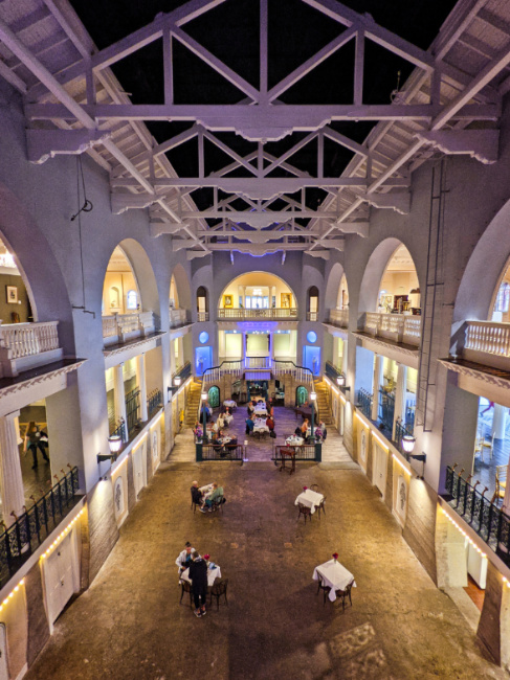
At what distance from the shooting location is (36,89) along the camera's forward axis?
590cm

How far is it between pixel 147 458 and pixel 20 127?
11293mm

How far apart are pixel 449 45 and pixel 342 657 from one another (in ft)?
35.4

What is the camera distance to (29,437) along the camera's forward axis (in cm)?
1033

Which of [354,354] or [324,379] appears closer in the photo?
[354,354]

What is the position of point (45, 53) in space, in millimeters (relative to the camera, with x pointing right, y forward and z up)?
(-3370, 5496, 4608)

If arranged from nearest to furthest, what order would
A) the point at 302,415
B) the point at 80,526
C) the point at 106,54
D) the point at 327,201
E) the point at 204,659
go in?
the point at 106,54, the point at 204,659, the point at 80,526, the point at 327,201, the point at 302,415

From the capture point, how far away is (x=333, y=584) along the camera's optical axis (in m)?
7.79

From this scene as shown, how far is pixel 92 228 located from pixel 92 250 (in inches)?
22.0

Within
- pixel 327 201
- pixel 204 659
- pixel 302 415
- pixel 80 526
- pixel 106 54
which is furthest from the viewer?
pixel 302 415

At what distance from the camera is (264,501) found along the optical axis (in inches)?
480

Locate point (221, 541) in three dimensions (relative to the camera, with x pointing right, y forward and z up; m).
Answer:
(-0.99, 10.09, -5.95)

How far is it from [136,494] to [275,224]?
16149 mm

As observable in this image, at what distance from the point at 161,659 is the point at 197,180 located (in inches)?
425

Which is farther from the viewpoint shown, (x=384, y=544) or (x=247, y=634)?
(x=384, y=544)

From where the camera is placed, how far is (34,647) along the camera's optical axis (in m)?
6.64

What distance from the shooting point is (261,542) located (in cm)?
1006

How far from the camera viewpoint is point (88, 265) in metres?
8.51

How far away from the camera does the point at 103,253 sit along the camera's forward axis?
9305 mm

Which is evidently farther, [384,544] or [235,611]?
[384,544]

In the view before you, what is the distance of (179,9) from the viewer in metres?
5.29

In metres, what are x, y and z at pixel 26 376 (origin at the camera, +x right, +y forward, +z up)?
(-4.10, 6.13, -0.65)

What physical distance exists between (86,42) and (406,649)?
12.5 meters
